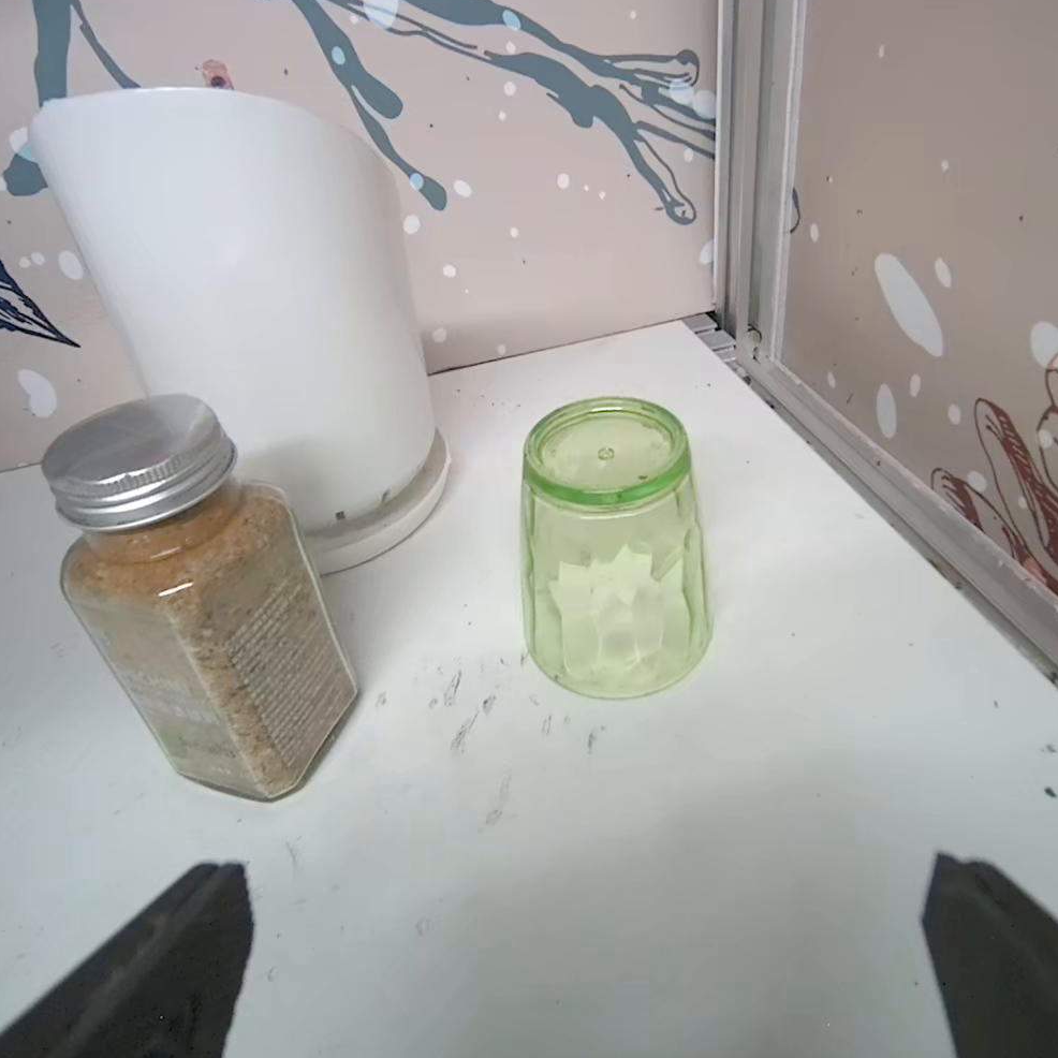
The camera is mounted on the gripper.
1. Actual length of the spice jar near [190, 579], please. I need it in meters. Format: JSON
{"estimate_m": 0.118}
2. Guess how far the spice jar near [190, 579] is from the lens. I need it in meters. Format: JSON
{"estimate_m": 0.186}
